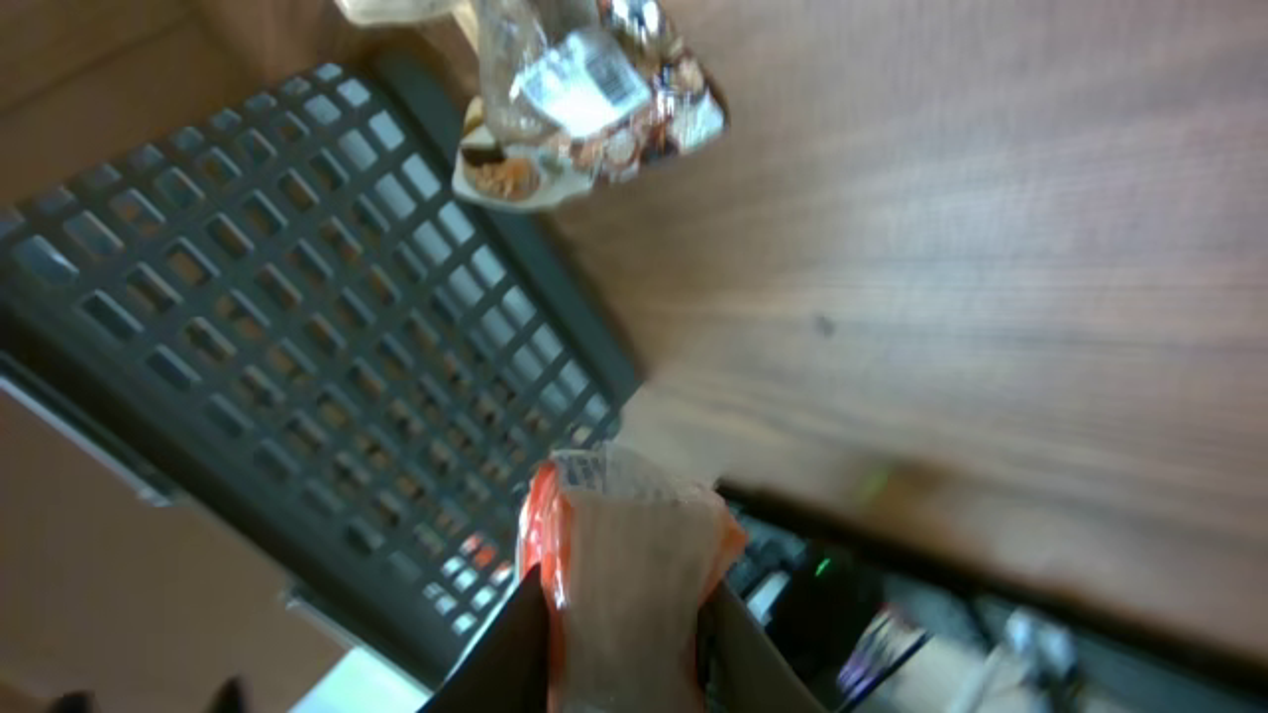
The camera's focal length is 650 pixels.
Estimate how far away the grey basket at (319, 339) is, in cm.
38.4
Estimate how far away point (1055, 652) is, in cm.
35.9
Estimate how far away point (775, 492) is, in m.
0.518
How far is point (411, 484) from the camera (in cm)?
41.0
